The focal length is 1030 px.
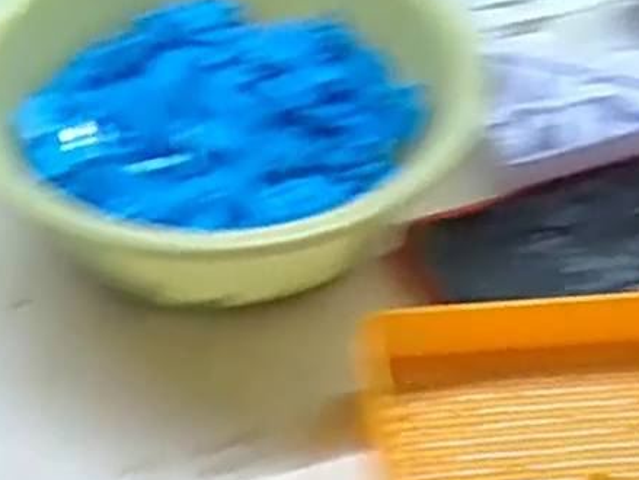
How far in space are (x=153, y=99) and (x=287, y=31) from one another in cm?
8.4

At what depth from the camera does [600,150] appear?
518 mm

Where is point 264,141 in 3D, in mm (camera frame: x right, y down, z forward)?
(-28, -48, 516)

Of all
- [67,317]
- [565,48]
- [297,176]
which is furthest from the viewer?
[565,48]

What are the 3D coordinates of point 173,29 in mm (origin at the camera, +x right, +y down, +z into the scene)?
(-76, -109, 545)

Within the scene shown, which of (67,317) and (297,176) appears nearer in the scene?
(67,317)

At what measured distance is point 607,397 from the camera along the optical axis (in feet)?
1.442

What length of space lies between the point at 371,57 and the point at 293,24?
0.049 metres

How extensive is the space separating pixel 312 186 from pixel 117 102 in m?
0.104

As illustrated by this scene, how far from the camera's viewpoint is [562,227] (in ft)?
1.684

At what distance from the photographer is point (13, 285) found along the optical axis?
464 millimetres

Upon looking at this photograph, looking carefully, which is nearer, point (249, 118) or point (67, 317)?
point (67, 317)

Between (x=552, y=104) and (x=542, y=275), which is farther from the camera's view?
(x=552, y=104)

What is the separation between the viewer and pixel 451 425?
0.426m

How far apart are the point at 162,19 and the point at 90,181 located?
0.115 metres

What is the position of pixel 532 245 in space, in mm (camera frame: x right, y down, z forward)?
(101, 3, 508)

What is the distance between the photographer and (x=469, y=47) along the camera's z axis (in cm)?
47.3

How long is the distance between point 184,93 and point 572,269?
0.208m

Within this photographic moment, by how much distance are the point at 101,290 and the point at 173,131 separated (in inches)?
3.76

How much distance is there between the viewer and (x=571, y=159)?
1.694 feet

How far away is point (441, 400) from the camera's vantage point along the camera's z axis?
43.5 centimetres

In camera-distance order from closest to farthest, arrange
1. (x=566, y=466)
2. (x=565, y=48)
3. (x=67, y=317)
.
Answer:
(x=566, y=466), (x=67, y=317), (x=565, y=48)

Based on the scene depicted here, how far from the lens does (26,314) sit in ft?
1.517
